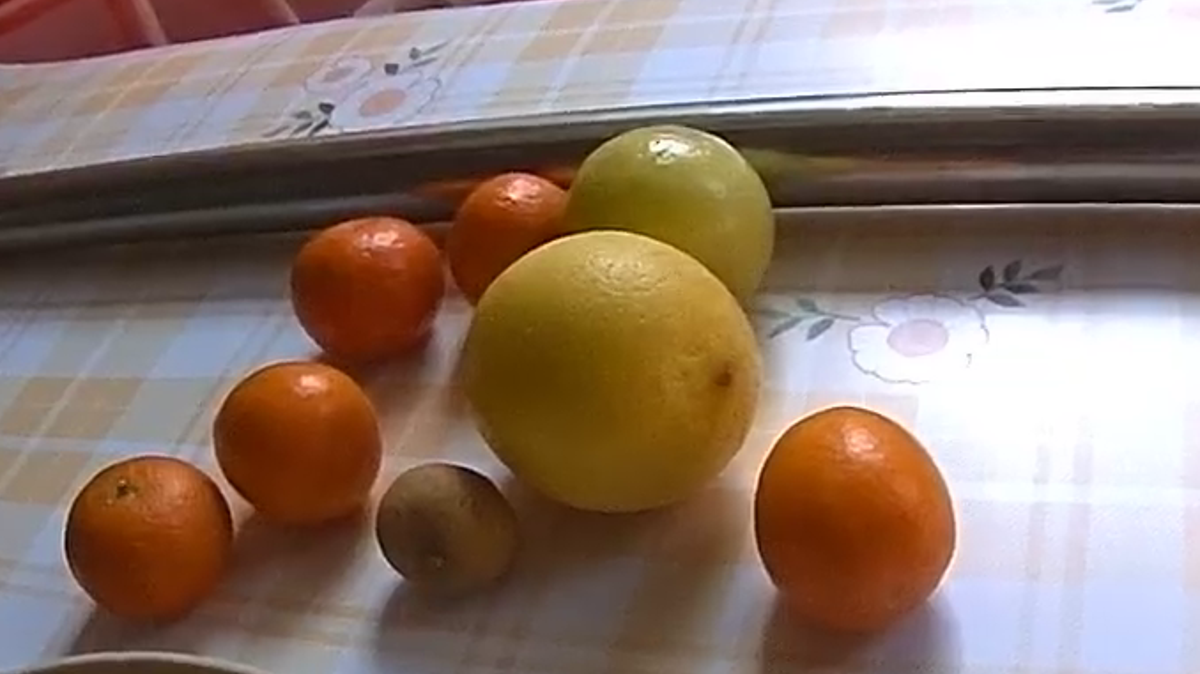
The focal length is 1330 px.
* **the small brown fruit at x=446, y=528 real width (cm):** 3
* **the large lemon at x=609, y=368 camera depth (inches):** 9
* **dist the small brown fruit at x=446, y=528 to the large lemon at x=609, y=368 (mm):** 46
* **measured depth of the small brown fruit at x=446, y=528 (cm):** 26
